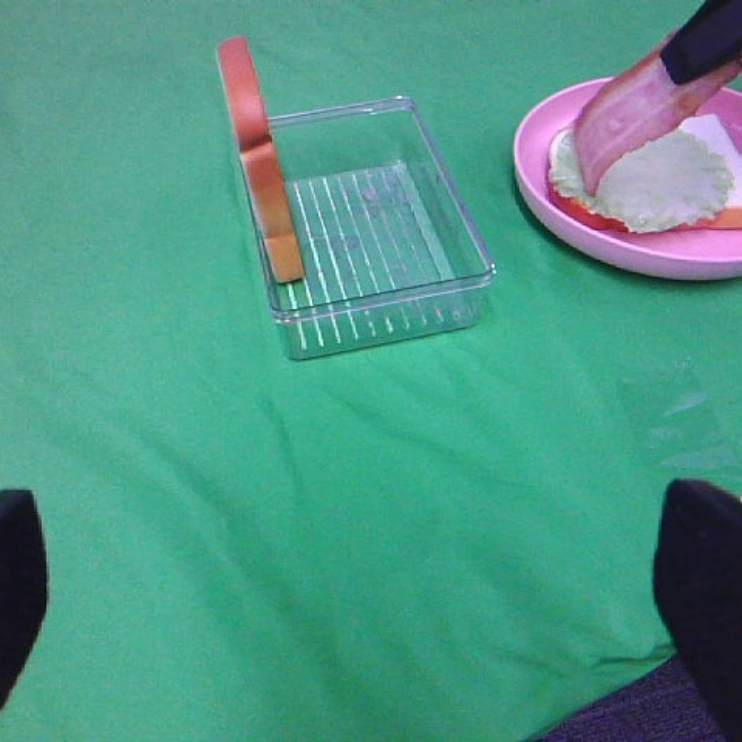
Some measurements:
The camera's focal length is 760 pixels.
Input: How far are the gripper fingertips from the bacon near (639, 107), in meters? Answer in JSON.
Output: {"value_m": 0.414}
